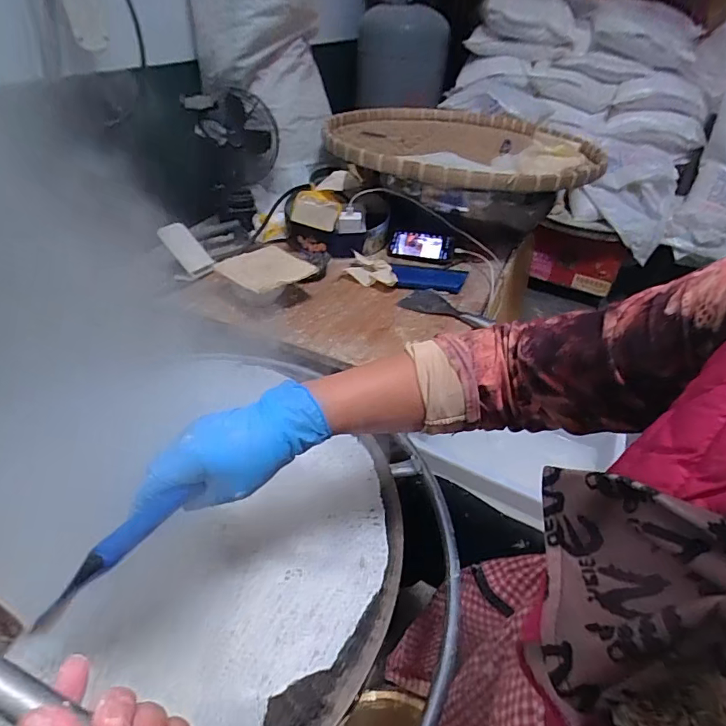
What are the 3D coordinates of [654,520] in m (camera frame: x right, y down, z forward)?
(0.130, 0.071, 0.209)

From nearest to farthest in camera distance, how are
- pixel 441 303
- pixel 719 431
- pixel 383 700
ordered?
pixel 719 431
pixel 383 700
pixel 441 303

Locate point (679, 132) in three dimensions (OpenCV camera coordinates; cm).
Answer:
(113.7, -82.9, 167.9)

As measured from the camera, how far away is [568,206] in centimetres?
175.0

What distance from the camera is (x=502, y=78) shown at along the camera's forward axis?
1.64 m

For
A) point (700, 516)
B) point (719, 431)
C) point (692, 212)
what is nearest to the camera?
point (700, 516)

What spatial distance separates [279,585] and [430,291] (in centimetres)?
68.3

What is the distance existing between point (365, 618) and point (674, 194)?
185.2cm

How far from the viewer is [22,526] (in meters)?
0.98

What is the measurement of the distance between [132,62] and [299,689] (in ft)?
3.97

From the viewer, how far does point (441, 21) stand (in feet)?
5.52

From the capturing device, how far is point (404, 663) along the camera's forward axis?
679 mm

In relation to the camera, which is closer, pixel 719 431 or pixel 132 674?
pixel 719 431

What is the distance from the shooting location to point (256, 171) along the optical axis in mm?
1275

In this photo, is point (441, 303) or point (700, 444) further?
point (441, 303)

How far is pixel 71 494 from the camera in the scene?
1.04 m

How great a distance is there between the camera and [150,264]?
1028 mm

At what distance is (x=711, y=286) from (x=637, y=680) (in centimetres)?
20.6

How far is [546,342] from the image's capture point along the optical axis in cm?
36.5

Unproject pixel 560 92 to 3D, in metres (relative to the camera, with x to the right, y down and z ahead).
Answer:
(0.709, -0.972, 1.677)

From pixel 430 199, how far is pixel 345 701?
1059mm

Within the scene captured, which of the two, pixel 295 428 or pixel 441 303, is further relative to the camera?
pixel 441 303

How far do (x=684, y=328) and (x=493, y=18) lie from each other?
164.9 centimetres
